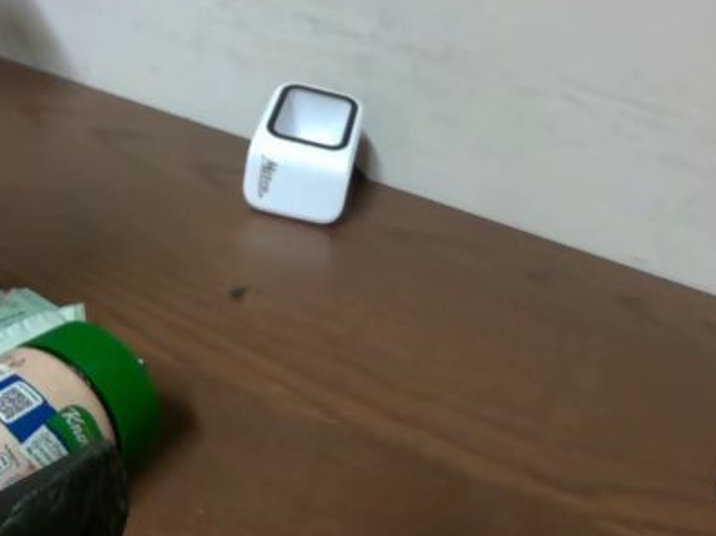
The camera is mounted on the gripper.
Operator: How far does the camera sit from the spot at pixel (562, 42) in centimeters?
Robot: Looks like 50.4 cm.
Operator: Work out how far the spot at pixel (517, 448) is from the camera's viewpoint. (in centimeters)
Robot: Somewhere near 33.2 cm.
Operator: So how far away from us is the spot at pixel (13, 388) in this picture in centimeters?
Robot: 22.5 cm or so.
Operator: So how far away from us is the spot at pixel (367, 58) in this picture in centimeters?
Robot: It's roughly 56.6 cm from the lens.
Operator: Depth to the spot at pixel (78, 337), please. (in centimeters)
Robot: Around 25.8 cm.
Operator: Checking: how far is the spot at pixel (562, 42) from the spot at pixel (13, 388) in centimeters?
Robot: That's roughly 48.0 cm.
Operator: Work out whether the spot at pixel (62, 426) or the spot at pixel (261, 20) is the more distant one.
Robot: That's the spot at pixel (261, 20).
